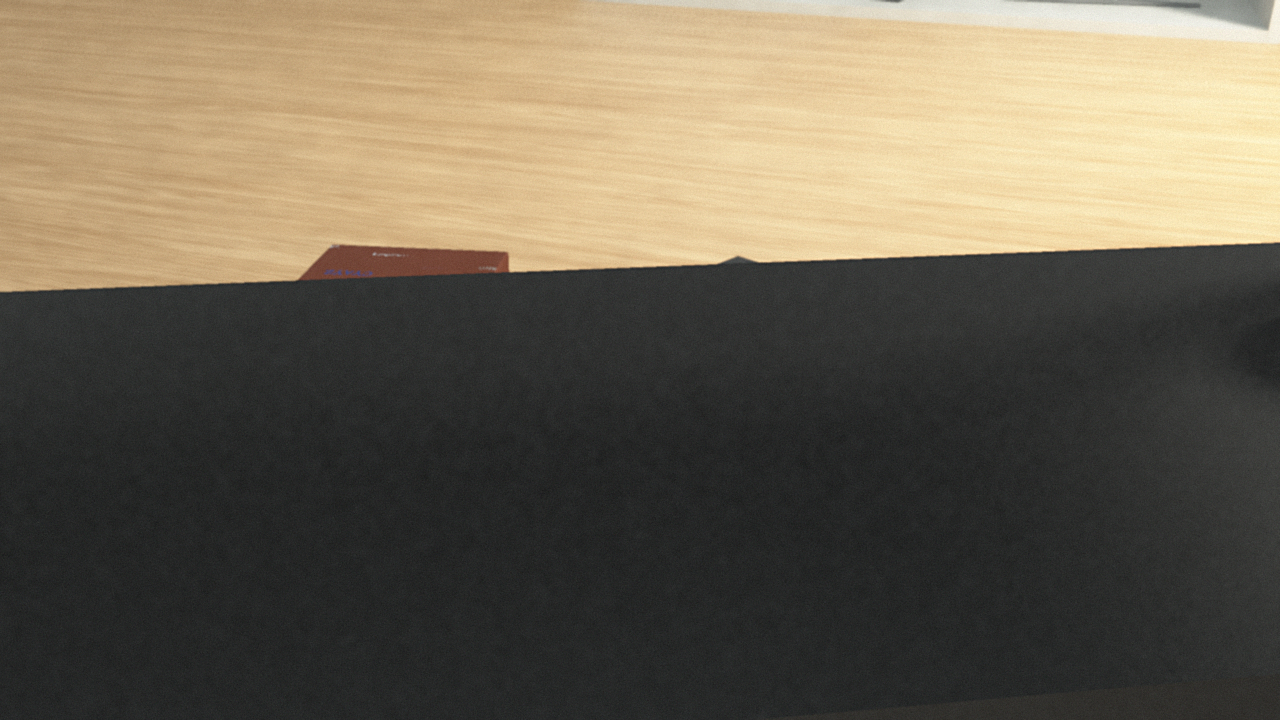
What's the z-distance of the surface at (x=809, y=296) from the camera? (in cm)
roughly 31.6 centimeters
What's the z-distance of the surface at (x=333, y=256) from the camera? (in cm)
roughly 53.8 centimeters
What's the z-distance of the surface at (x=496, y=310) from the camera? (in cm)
roughly 30.6 centimeters
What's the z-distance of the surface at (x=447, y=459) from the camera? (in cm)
roughly 23.7 centimeters
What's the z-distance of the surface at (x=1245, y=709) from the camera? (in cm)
roughly 18.3 centimeters
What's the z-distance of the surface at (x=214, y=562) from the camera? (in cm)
roughly 20.5 centimeters
